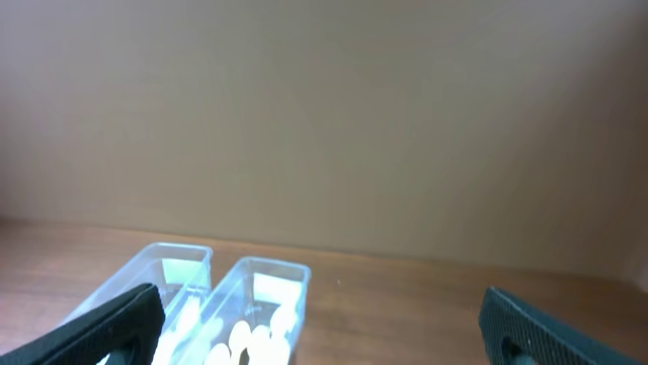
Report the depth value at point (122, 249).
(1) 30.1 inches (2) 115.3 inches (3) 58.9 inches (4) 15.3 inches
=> (1) 30.1 inches
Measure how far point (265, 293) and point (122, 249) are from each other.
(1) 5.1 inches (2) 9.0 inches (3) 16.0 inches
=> (3) 16.0 inches
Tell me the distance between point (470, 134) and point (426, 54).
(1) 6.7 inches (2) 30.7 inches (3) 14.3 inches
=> (1) 6.7 inches
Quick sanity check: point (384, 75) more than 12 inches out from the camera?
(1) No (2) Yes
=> (2) Yes
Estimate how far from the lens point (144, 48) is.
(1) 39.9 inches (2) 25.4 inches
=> (2) 25.4 inches
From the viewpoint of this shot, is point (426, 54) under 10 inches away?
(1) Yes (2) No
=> (2) No
